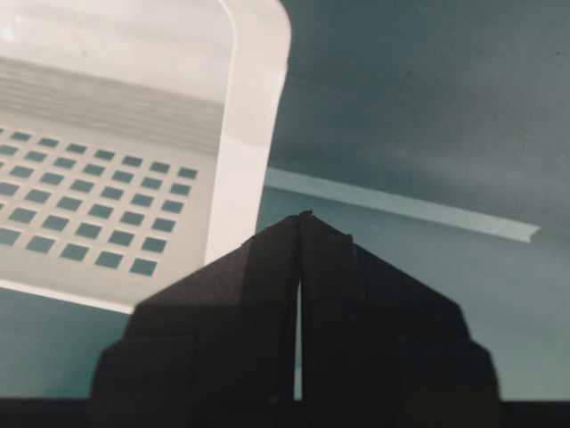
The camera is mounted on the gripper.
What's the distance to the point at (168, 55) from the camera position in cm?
30.6 centimetres.
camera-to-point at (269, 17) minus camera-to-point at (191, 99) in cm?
-14.4 centimetres.
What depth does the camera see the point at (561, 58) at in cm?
29.2 centimetres.
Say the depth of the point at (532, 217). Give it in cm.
34.4 centimetres.
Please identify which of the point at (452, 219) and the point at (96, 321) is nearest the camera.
The point at (452, 219).
